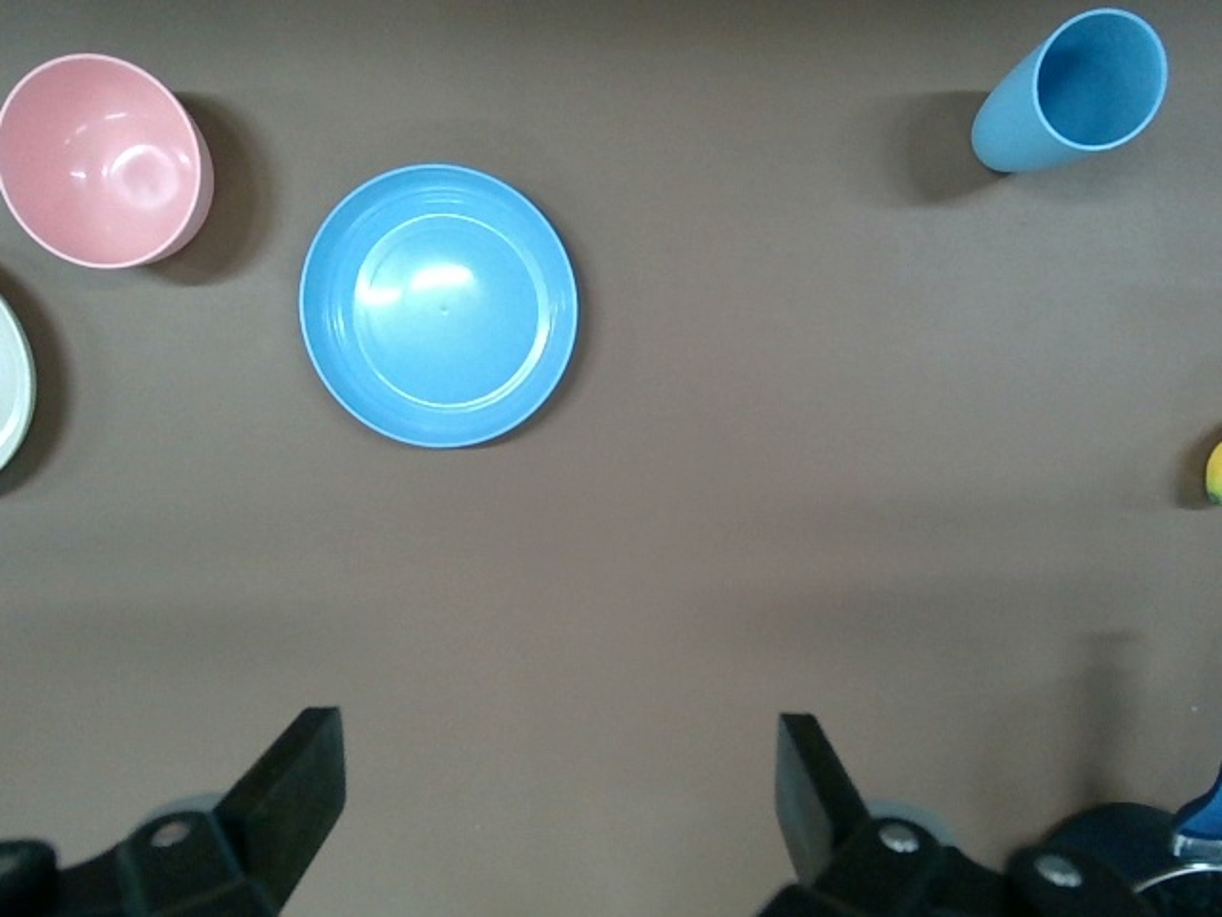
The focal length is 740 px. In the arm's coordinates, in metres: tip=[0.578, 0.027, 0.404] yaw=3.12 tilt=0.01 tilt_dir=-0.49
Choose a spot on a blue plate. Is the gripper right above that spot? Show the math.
Blue plate: at (440, 287)
Where the gripper would land: (603, 482)
Offset right in the image: about -0.117 m
Offset up in the image: about 0.147 m
Image right, in the arm's axes = (cos(yaw), sin(yaw)) = (cos(3.12), sin(3.12)) = (-1.000, 0.022)
Image up, in the arm's axes = (-sin(yaw), cos(yaw)) = (-0.022, -1.000)
Move = offset right * image right + offset up * image up = -0.117 * (-1.000, 0.022) + 0.147 * (-0.022, -1.000) = (0.114, -0.150) m
Goal = tip + move = (0.578, 0.027) + (0.114, -0.150) = (0.692, -0.123) m
Distance to move = sqrt(0.114^2 + (-0.150)^2) = 0.188 m
Lined up (within 0.02 m)? 0.188 >= 0.02, so no
